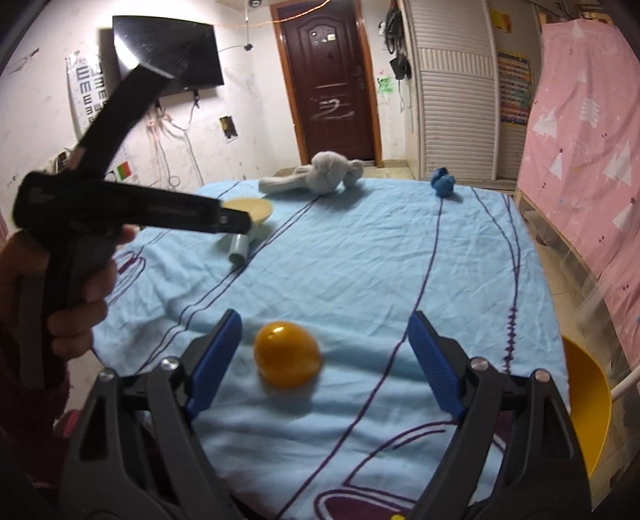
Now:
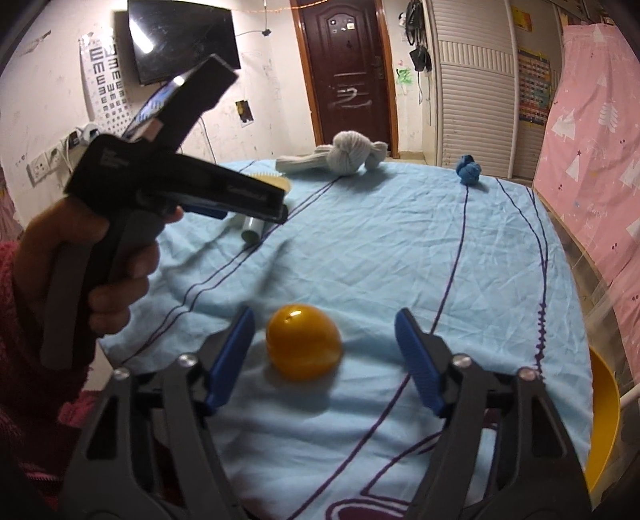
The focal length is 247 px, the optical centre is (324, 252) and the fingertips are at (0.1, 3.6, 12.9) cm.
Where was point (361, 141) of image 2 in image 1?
[338, 161]
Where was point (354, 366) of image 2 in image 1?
[333, 373]
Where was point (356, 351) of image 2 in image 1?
[334, 360]
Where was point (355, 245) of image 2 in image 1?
[332, 263]
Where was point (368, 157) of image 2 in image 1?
[345, 176]
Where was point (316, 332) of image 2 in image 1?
[297, 345]
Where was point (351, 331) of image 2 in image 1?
[328, 343]
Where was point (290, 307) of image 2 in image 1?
[273, 324]
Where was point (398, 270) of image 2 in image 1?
[372, 285]
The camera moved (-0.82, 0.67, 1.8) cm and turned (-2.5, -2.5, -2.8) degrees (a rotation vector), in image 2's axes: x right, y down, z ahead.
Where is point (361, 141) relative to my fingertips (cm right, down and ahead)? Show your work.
Same point in image 1: (338, 161)
Lens distortion: small
Corrected for the turn = (338, 161) rotated by (2.5, 2.5, 2.8) degrees = (354, 149)
Disparity in y = 149 − 141 = 8 px, too small to triangulate
Depth by eye ≈ 27.9 cm
Right of the camera ≈ 4.6 cm
Down from the camera ≈ -13.6 cm
Offset = (right, down, depth) − fingertips = (4.6, -13.6, 27.9) − (0.1, 3.6, 12.9) = (4.5, -17.2, 15.0) cm
Between the fingers? no
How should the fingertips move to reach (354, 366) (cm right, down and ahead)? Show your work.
Same point in image 1: (333, 373)
Lens distortion: too large to triangulate
Depth by eye ≈ 12.0 cm
Right of the camera ≈ 1.6 cm
Down from the camera ≈ 6.0 cm
Offset = (right, down, depth) − fingertips = (1.6, 6.0, 12.0) − (0.1, 3.6, 12.9) = (1.5, 2.4, -0.9) cm
Between the fingers? no
